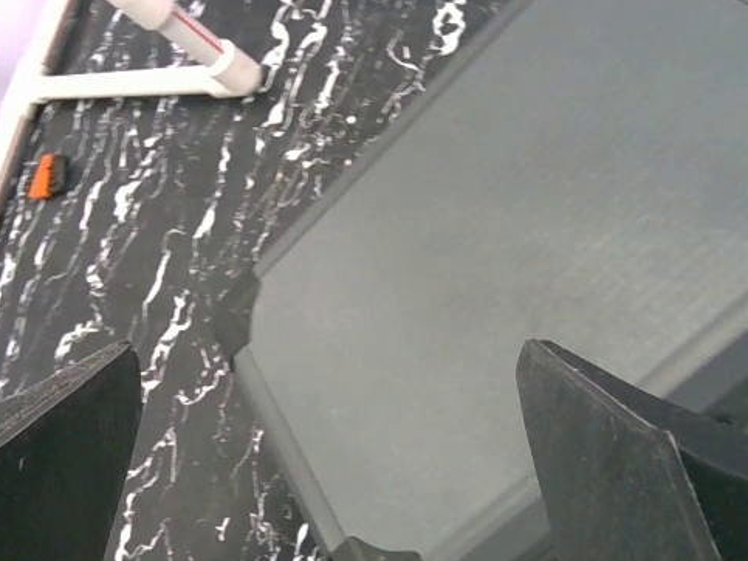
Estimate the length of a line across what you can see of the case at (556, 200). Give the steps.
Physical size: about 21.1 cm
Opposite edges: (448, 68), (735, 417)
Apparent size = sqrt((735 - 448)^2 + (417 - 68)^2) = 452 px
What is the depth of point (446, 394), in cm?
29.9
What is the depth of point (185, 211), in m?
0.595
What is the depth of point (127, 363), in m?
0.139
